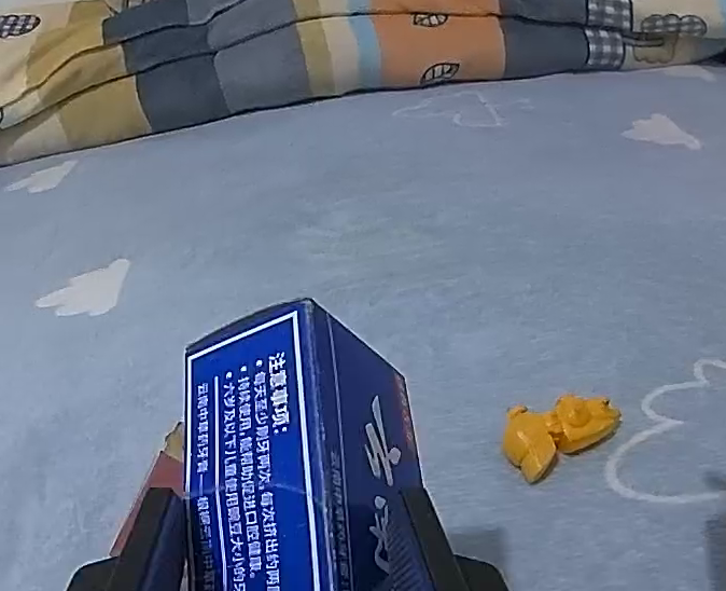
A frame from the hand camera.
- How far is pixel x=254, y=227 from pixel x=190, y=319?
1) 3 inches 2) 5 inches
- 2
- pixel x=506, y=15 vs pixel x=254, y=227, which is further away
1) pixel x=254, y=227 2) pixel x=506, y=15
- 2
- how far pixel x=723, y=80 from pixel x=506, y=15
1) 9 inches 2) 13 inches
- 2
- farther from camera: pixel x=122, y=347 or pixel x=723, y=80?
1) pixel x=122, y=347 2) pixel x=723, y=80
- 2
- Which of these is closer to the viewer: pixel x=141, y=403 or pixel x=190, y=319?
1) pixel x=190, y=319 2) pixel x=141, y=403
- 2
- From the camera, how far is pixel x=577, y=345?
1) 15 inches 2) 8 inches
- 1
